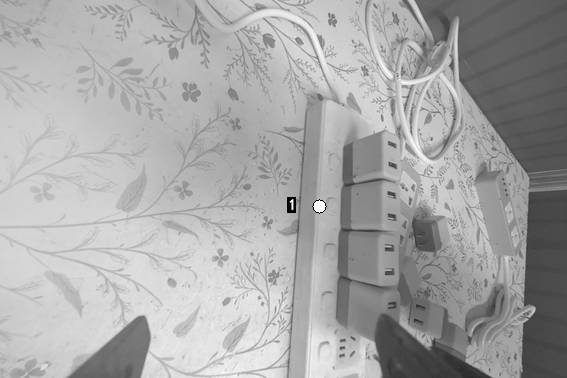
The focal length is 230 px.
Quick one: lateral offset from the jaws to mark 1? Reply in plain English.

56mm right, more or less.

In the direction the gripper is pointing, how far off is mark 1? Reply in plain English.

Approx. 127mm.

